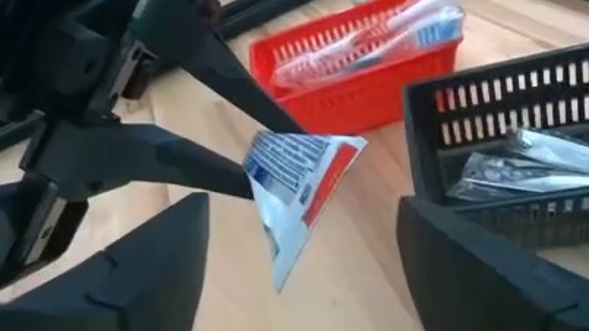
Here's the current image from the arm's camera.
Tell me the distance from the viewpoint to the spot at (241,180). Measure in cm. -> About 17.2 cm
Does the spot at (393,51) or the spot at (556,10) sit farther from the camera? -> The spot at (556,10)
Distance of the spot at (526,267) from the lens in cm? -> About 7.4 cm
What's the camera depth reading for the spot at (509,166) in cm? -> About 28.7 cm
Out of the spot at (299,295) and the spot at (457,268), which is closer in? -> The spot at (457,268)
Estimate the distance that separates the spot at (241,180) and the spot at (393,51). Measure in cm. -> About 21.1 cm
